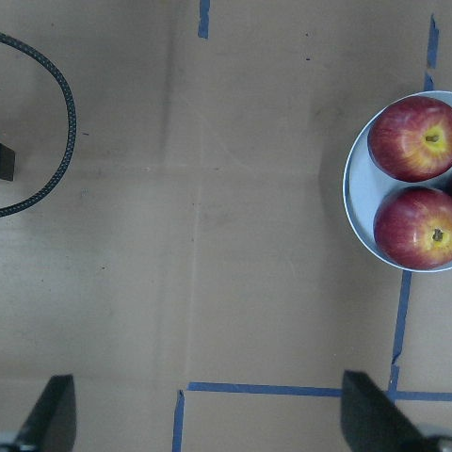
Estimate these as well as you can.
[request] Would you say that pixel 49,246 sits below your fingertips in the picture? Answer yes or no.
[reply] No.
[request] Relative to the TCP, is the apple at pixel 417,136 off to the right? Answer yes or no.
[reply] Yes.
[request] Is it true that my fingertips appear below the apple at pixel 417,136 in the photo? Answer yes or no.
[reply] Yes.
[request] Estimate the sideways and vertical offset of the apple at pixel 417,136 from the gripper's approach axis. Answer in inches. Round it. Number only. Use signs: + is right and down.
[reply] 8, -4
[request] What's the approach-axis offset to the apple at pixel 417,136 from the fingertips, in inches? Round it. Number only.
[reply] 9
